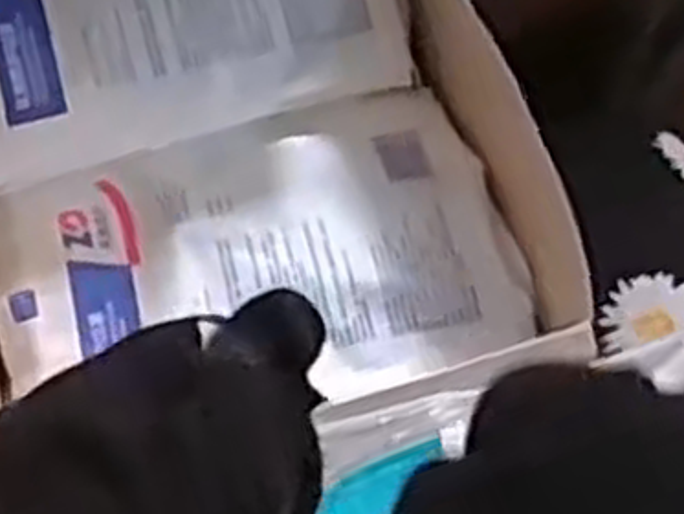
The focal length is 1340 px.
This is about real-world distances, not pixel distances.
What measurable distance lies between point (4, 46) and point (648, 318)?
270 millimetres

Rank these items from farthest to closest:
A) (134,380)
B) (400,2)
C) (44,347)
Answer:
(400,2) > (44,347) > (134,380)

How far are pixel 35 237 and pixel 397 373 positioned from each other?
0.142m

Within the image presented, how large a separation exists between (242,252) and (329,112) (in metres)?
0.066

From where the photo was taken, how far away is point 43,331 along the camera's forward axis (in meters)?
0.467

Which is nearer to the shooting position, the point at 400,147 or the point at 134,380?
the point at 134,380

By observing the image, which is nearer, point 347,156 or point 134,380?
point 134,380

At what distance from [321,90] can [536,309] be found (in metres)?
0.115

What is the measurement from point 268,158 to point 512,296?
103mm

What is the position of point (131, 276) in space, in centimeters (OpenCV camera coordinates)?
(-7.7, 0.7, 48.2)

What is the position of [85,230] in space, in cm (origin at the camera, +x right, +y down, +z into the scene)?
(-9.5, -1.0, 49.1)

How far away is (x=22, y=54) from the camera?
1.611 ft

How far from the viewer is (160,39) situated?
49.8 centimetres

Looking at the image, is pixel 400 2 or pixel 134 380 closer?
pixel 134 380

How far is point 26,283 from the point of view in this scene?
47.7cm

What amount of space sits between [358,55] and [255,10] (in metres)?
0.043

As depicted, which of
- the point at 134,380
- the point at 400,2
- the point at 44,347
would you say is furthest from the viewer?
the point at 400,2

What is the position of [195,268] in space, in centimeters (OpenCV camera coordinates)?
(-5.3, 0.4, 47.7)

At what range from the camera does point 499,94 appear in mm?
467

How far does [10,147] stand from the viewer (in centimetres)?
48.9

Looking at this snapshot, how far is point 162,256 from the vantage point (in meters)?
0.480

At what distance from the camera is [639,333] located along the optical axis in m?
0.535

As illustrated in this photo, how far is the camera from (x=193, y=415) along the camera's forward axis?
0.927 ft
